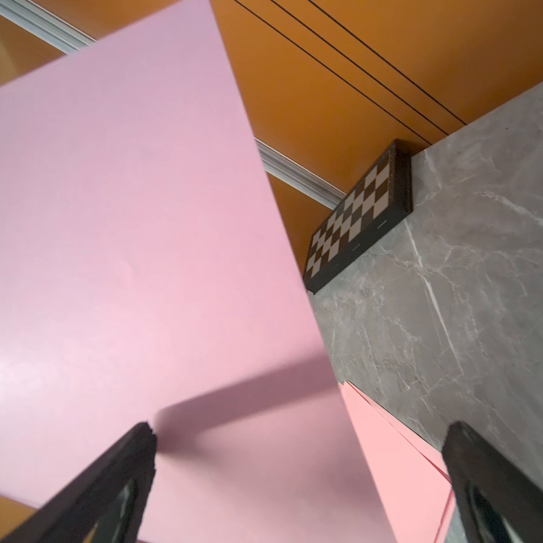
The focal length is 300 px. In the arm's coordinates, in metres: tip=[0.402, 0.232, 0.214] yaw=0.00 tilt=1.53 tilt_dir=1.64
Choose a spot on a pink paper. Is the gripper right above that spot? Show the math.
Pink paper: at (90, 297)
Where the gripper would land: (310, 441)
Error right in the picture: about 0.001 m
Error up in the picture: about 0.016 m
Picture right, in the arm's axes = (cos(yaw), sin(yaw)) = (cos(0.00), sin(0.00)) = (1.000, 0.000)
Picture up, in the arm's axes = (-sin(yaw), cos(yaw)) = (0.000, 1.000)
Move = error right * picture right + error up * picture up = 0.001 * (1.000, 0.000) + 0.016 * (0.000, 1.000) = (0.001, 0.016) m
New position = tip + move = (0.402, 0.232) + (0.001, 0.016) = (0.403, 0.248) m
Distance to move = sqrt(0.001^2 + 0.016^2) = 0.016 m
Lined up (within 0.02 m)? 0.016 < 0.02, so yes
